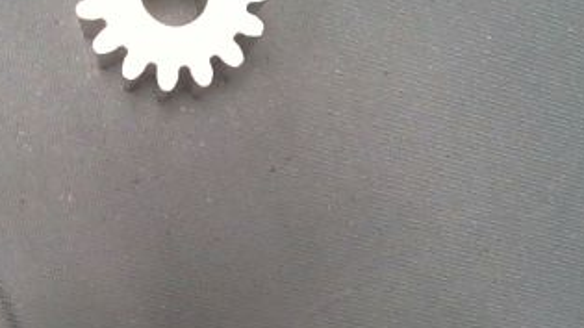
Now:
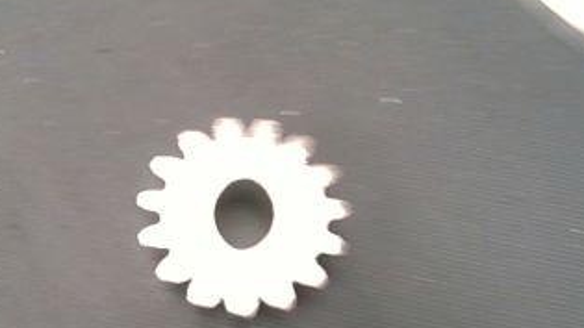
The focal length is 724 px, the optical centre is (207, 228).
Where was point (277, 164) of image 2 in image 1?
out of view
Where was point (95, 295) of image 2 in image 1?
[26, 68]
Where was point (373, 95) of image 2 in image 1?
out of view
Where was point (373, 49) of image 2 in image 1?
out of view
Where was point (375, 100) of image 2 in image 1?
out of view
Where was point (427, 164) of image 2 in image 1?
out of view
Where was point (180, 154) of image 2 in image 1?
out of view
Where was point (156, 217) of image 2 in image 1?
out of view
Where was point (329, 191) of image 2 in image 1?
out of view
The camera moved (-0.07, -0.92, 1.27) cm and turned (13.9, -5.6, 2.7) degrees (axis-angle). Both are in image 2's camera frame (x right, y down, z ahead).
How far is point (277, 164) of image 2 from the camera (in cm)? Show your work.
Same point in image 1: out of view, so can't triangulate
Depth ≈ 15.0 cm
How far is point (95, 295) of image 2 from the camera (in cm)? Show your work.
Same point in image 1: (26, 68)
Lens distortion: small
With the camera's turn undone = (26, 68) rotated by (-13.9, 5.6, -2.7) degrees = (100, 254)
Disparity in y = 254 - 295 = -41 px
Pixels from centre = 254 - 228 = 26 px
Depth = (focal length × move down - pixels from centre × move ahead) / disparity = (724 × (-0.92) - 26 × 1.27) / (-41) = (-666.08 - 33.02) / (-41) = -699.1 / (-41) = 17.1 cm
